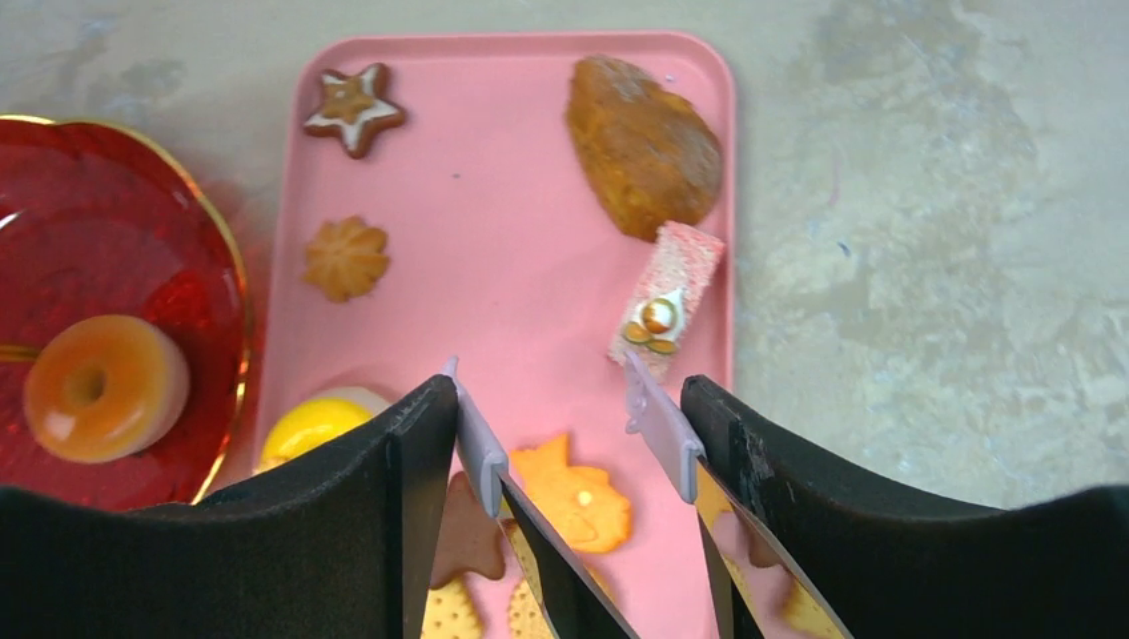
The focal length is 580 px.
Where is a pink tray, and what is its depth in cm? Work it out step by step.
Position in the image: (506, 200)
Edges: (269, 309), (732, 340)
Span in the image = √((732 − 269)² + (340 − 309)²) = 464 px
True span ≈ 22.4 cm
Distance = focal length × true span / span in the image = 580 × 22.4 / 464 = 28.0 cm
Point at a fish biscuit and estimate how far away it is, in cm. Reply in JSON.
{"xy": [575, 499], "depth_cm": 25.3}
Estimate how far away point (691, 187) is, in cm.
25.8
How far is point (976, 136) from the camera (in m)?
0.272
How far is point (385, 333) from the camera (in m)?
0.283
